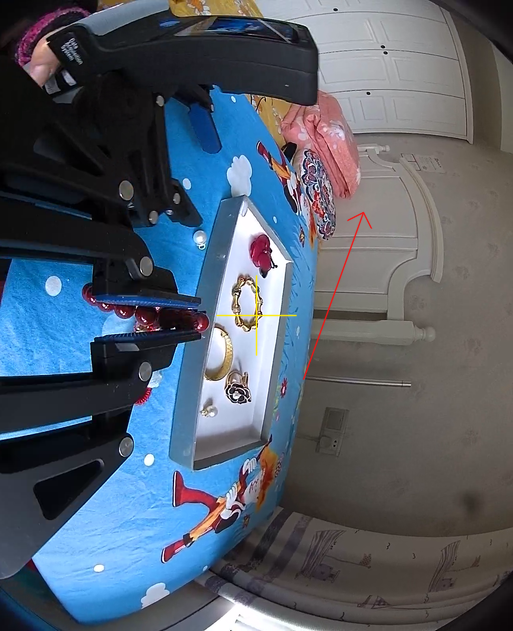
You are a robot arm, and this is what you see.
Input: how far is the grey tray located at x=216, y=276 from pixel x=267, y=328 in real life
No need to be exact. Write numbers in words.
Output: Sixteen centimetres
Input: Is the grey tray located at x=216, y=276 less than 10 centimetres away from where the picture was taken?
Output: No
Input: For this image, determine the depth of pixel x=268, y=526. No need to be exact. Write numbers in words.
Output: Forty-five centimetres
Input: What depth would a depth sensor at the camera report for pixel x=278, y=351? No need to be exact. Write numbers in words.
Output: Thirty-six centimetres
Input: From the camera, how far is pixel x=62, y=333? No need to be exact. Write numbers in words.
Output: Twelve centimetres
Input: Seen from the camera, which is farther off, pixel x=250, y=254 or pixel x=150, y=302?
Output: Pixel x=250, y=254
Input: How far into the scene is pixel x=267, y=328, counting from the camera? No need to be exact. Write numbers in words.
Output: Thirty-seven centimetres
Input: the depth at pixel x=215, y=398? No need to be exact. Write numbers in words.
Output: Twenty-seven centimetres
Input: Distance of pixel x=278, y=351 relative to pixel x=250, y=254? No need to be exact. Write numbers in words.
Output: Fifteen centimetres
